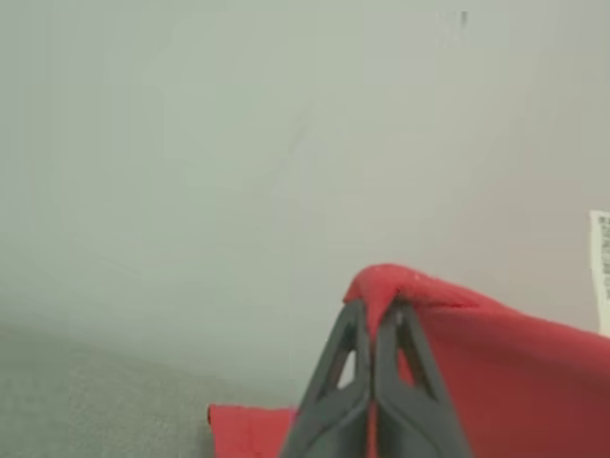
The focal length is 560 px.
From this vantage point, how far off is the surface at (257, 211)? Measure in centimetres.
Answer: Around 45.1cm
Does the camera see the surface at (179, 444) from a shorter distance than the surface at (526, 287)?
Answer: Yes
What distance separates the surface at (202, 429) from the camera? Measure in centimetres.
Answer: Around 27.2cm
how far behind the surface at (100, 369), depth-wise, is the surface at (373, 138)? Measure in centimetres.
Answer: Around 13.7cm
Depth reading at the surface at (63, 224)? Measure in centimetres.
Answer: Around 45.1cm
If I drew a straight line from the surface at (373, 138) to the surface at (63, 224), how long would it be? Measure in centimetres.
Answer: Around 24.9cm
